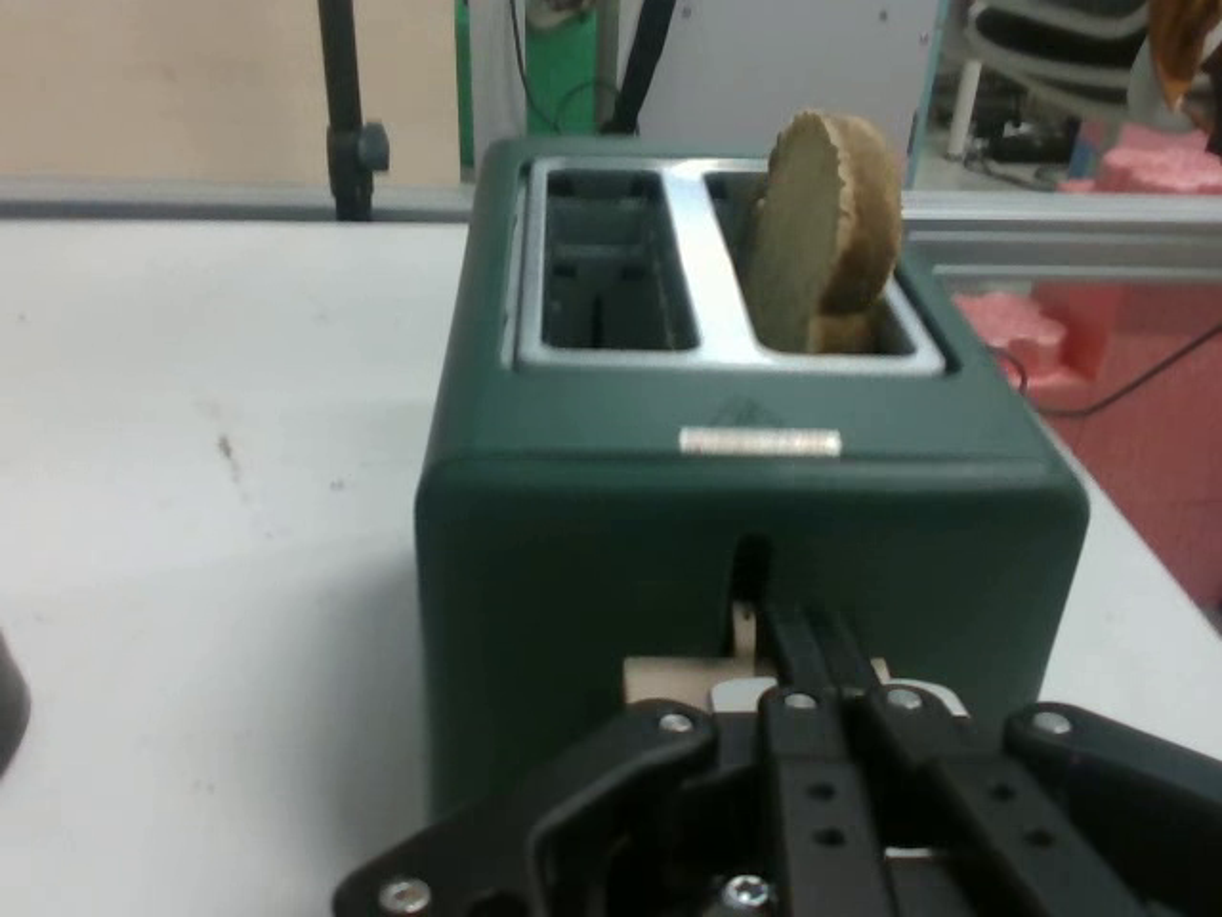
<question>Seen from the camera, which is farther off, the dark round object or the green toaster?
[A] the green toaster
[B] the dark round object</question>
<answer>[B] the dark round object</answer>
